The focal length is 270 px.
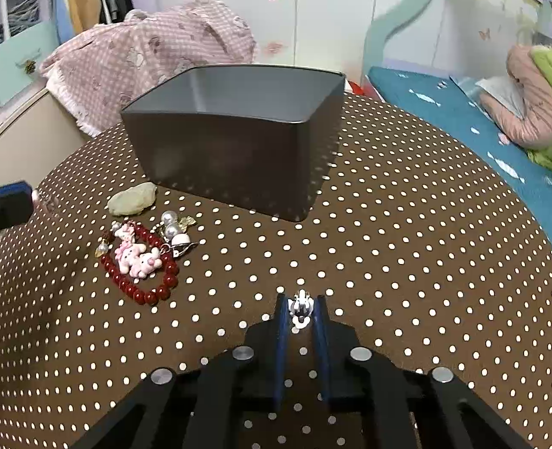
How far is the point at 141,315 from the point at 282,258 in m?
0.09

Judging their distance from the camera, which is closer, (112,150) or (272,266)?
(272,266)

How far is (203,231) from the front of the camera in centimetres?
16.8

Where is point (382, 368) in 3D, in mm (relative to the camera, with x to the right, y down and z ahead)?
(30, 41, 64)

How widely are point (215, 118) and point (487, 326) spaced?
191 mm

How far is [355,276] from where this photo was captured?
13.9cm

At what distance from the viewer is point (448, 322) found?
113 mm

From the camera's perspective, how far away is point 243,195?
0.17 meters

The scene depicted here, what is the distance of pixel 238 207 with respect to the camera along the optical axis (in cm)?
17.9

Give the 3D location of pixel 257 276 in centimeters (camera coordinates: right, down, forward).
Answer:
(-1.0, 2.8, 14.3)

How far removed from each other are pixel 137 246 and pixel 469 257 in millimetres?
217

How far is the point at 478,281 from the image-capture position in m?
0.13

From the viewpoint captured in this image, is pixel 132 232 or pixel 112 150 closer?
pixel 132 232

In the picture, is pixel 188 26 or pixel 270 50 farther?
pixel 270 50

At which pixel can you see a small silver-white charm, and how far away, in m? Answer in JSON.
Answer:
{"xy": [300, 306], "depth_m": 0.122}

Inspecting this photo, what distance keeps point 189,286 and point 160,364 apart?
4.7 centimetres

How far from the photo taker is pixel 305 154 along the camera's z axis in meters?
0.13

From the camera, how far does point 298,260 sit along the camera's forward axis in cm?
14.8
